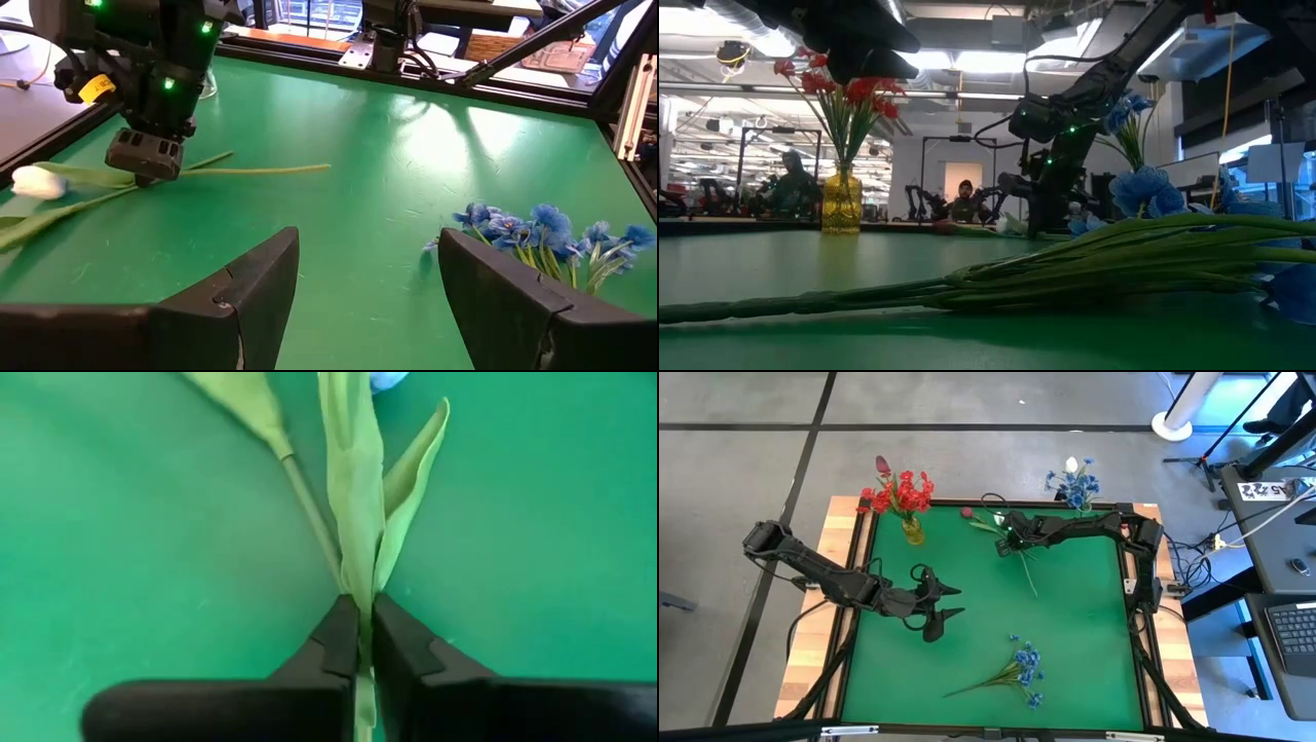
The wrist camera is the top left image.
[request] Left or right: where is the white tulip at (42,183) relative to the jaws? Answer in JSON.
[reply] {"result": "left"}
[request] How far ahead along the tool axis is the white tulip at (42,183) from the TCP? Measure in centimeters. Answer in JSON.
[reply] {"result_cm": 21.9}
